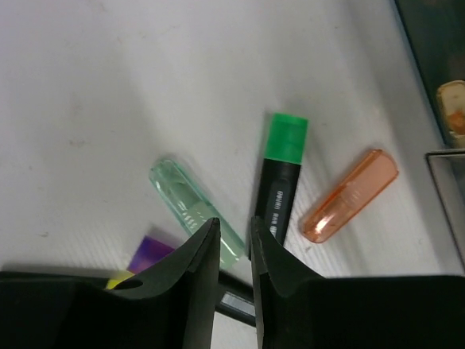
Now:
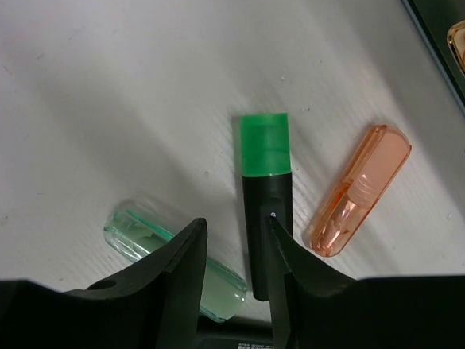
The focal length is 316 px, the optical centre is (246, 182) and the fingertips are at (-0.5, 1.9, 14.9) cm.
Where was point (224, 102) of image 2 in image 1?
[263, 102]
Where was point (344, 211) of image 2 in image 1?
[335, 207]
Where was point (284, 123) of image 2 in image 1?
[305, 126]
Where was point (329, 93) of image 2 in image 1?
[343, 116]
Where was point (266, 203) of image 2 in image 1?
[277, 181]
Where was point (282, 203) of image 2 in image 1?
[288, 186]
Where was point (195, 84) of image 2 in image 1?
[245, 83]
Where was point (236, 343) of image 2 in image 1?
[224, 290]
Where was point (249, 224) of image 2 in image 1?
[259, 195]
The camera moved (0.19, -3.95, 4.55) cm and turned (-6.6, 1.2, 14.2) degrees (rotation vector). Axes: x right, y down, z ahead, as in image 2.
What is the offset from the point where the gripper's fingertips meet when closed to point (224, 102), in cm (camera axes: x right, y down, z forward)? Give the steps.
In image 1: (263, 102)
Lens distortion: small
Corrected for the turn = (263, 102) rotated by (6.6, -1.2, -14.2) degrees = (231, 61)
Disparity in y = 61 − 102 = -41 px
Pixels from centre = 61 − 182 = -121 px
Depth = (focal length × move down − pixels from centre × move ahead) / disparity = (316 × (-3.95) − (-121) × 4.55) / (-41) = (-1248.2 − (-550.55)) / (-41) = -697.65 / (-41) = 17.0 cm
Right of the camera = (x − centre x) × depth / focal length = (224 − 246) × 17.0 / 316 = -1.2 cm
Down from the camera = (y − centre y) × depth / focal length = (102 − 182) × 17.0 / 316 = -4.3 cm
Offset = (right, down, depth) − fingertips = (-1.2, -4.3, 17.0) − (-0.5, 1.9, 14.9) = (-0.7, -6.2, 2.1) cm
Between the fingers? no
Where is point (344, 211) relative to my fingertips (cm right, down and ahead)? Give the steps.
In image 1: (335, 207)
Lens distortion: small
Corrected for the turn = (335, 207) rotated by (6.6, -1.2, -14.2) degrees = (327, 149)
Disparity in y = 149 − 211 = -62 px
Pixels from centre = 149 − 182 = -33 px
Depth = (focal length × move down − pixels from centre × move ahead) / disparity = (316 × (-3.95) − (-33) × 4.55) / (-62) = (-1248.2 − (-150.15)) / (-62) = -1098.05 / (-62) = 17.7 cm
Right of the camera = (x − centre x) × depth / focal length = (344 − 246) × 17.7 / 316 = 5.5 cm
Down from the camera = (y − centre y) × depth / focal length = (211 − 182) × 17.7 / 316 = 1.6 cm
Offset = (right, down, depth) − fingertips = (5.5, 1.6, 17.7) − (-0.5, 1.9, 14.9) = (6.0, -0.3, 2.8) cm
Between the fingers? no
